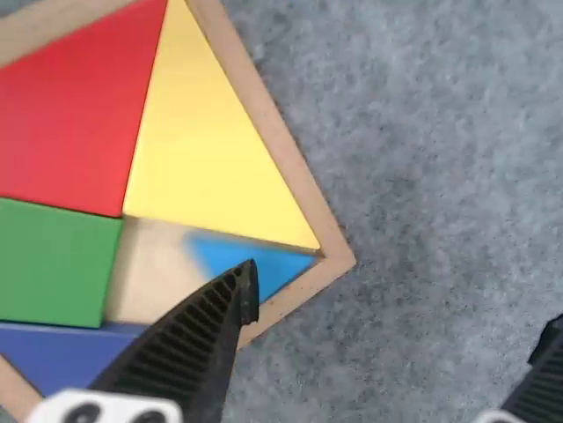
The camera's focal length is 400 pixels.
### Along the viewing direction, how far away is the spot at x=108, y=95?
Roughly 129 millimetres.

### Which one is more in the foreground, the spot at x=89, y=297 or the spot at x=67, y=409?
The spot at x=67, y=409.

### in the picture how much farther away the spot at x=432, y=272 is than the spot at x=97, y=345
Roughly 48 millimetres.

